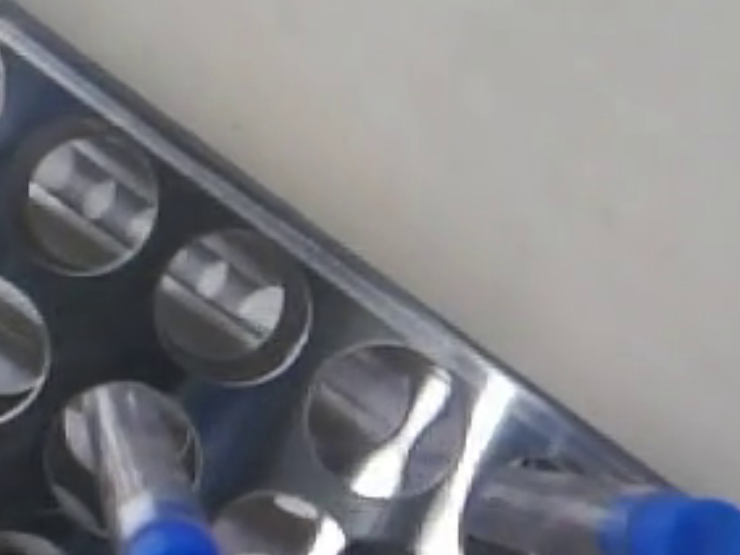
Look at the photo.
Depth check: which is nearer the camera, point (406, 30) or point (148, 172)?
point (148, 172)
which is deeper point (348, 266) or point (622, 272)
point (622, 272)
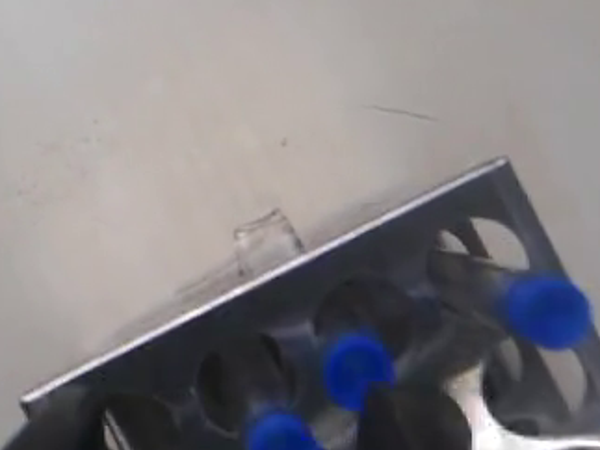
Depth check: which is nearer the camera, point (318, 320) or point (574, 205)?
point (318, 320)
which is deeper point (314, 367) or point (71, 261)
point (71, 261)
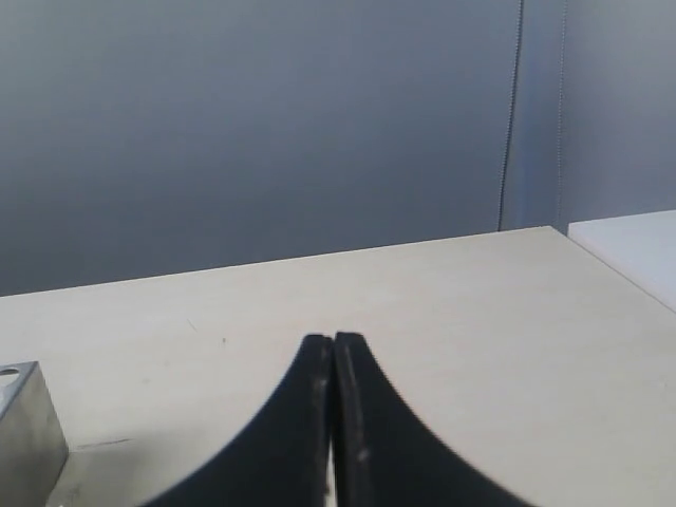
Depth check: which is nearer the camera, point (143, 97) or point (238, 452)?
point (238, 452)
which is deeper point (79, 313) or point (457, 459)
point (79, 313)
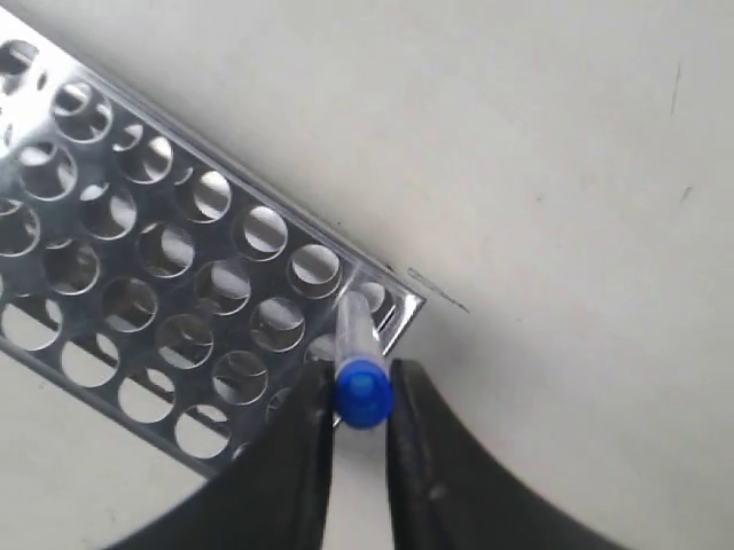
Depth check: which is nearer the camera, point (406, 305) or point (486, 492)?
point (486, 492)
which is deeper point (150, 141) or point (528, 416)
point (528, 416)
